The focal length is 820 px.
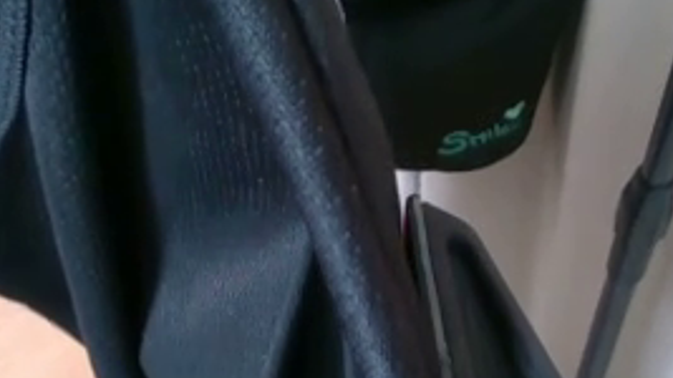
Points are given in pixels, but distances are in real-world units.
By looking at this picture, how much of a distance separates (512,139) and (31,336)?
94.1cm

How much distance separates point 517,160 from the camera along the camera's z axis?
35.65 inches

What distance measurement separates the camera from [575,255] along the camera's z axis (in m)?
0.90

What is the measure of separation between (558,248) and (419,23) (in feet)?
1.10

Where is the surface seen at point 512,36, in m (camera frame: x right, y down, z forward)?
(0.149, -0.126, 0.702)

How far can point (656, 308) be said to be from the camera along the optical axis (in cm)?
85.3

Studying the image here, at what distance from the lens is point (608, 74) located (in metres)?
0.73

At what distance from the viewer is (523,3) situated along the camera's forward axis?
0.68 meters

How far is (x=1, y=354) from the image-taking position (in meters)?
1.35

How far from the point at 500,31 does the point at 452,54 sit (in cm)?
4.4

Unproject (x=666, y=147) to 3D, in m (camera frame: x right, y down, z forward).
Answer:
(0.190, -0.023, 0.474)

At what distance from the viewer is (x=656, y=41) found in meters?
0.69

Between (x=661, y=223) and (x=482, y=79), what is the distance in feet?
0.85

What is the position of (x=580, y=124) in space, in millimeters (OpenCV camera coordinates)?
(229, -59, 773)

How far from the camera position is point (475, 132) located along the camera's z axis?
2.589 feet

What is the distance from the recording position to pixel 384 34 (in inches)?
27.96

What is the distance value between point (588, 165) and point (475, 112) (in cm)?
13.4
